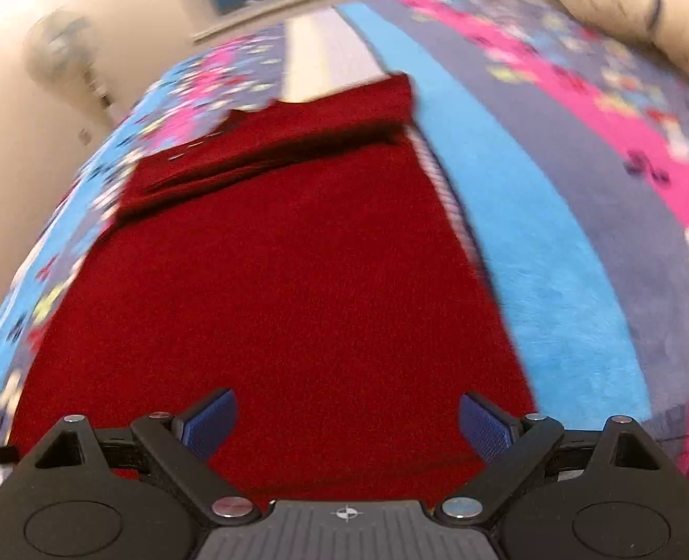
- the standing fan at [65, 62] z-depth: 1357 millimeters
- the spot at [346, 211] vs the spot at [428, 492] closest: The spot at [428, 492]
- the spot at [473, 364] or the bedspread at [585, 203] farther away: The bedspread at [585, 203]
- distant one of the spot at [66, 109], the spot at [227, 379]: The spot at [66, 109]
- the spot at [529, 440]/the spot at [328, 272] closer to camera: The spot at [529, 440]
- dist the standing fan at [65, 62] to the bedspread at [585, 203]: 2195 millimeters
